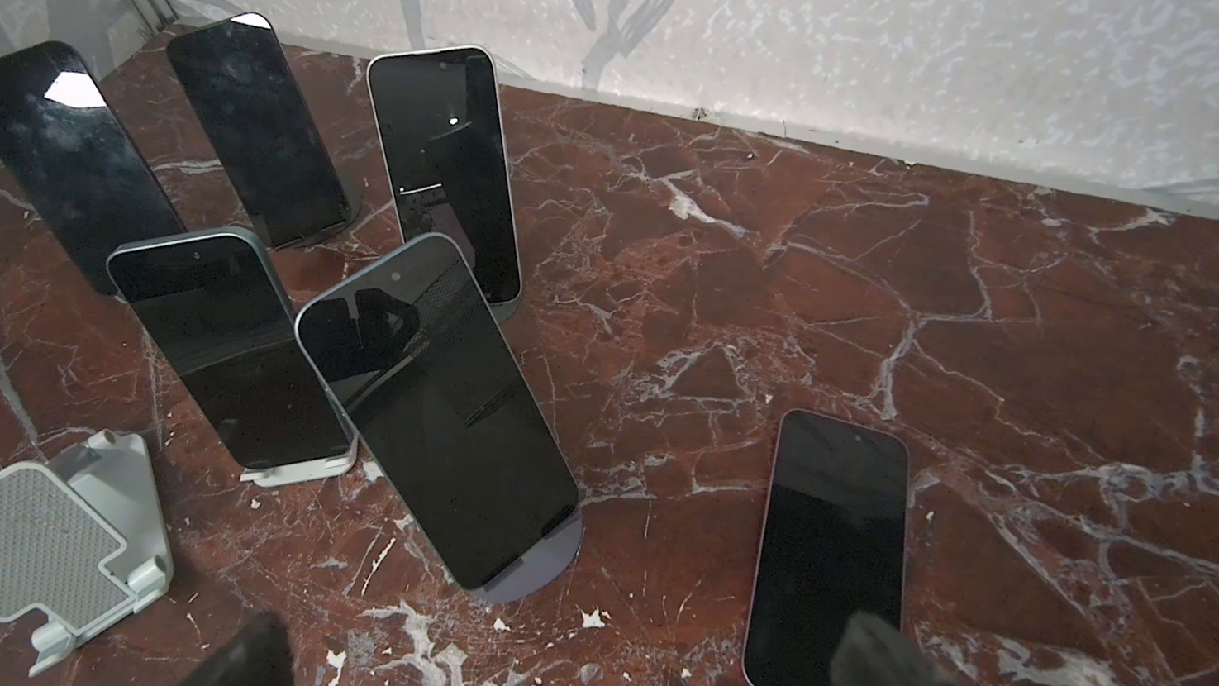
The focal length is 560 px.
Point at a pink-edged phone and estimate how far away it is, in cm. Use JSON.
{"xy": [828, 559], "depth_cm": 29.6}
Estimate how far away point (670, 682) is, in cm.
28.2
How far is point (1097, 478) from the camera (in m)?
0.315
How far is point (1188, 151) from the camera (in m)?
0.415
